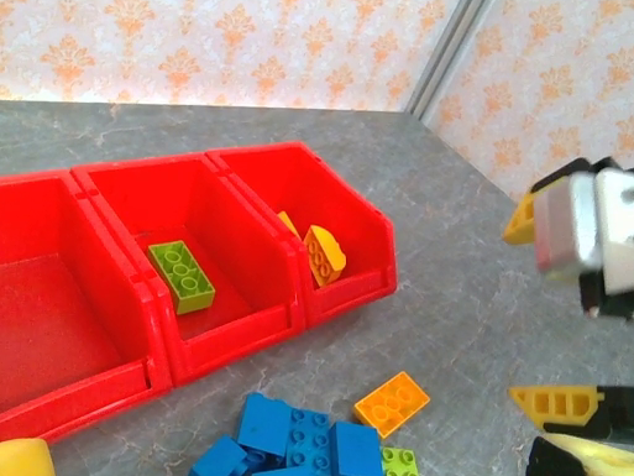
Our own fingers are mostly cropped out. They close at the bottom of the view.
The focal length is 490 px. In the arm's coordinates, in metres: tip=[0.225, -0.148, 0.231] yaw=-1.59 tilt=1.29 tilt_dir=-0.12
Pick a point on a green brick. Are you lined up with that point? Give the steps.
Green brick: pixel (182, 275)
Where the gripper would land, going straight down: below the picture
Offset right in the picture ≈ -0.024 m
Offset up in the picture ≈ 0.248 m
Picture right, in the arm's axes = (cos(yaw), sin(yaw)) = (cos(-1.59), sin(-1.59)) = (-0.019, -1.000)
Picture up, in the arm's axes = (-sin(yaw), cos(yaw)) = (1.000, -0.019)
Move = offset right × picture right + offset up × picture up = -0.024 × (-0.019, -1.000) + 0.248 × (1.000, -0.019) = (0.248, 0.019) m
Goal = tip + move = (0.225, -0.148) + (0.248, 0.019) = (0.473, -0.129) m
Length of the move = √(0.248² + 0.019²) = 0.249 m
Lined up (within 0.02 m)? 0.249 ≥ 0.02, so no
